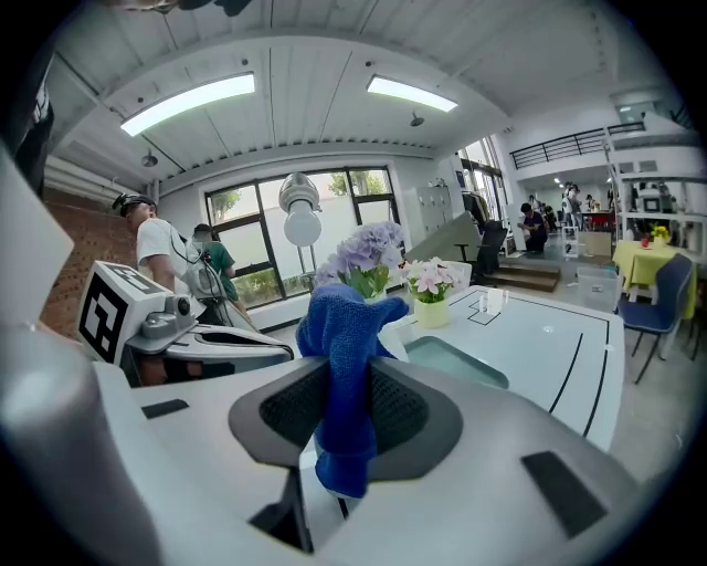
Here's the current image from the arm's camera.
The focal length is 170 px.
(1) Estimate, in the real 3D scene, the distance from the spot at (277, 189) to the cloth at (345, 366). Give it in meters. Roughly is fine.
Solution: approx 3.2 metres
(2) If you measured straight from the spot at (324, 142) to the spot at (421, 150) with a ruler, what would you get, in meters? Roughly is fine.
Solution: 2.1 metres
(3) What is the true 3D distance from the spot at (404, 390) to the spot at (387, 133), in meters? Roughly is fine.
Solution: They're about 3.5 metres apart.
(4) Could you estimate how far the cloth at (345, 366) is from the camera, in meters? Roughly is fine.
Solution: The depth is 0.1 metres.
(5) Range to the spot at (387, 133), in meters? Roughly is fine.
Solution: Looks like 2.3 metres.
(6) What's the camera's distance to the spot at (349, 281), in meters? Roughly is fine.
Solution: It's 0.2 metres away.
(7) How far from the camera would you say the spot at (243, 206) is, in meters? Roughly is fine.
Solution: Close to 2.5 metres.
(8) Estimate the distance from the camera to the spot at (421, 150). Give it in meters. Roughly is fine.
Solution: Approximately 2.9 metres.
